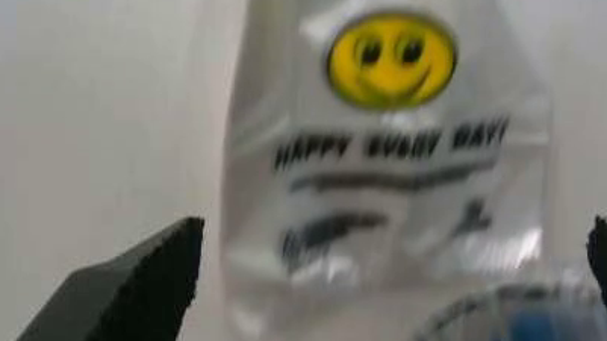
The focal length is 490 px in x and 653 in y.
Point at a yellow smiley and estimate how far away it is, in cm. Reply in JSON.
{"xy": [391, 58], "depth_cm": 41.8}
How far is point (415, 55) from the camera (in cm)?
41.8
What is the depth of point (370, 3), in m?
0.409
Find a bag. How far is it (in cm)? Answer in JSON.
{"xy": [388, 141], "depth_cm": 43.3}
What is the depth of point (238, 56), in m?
0.335
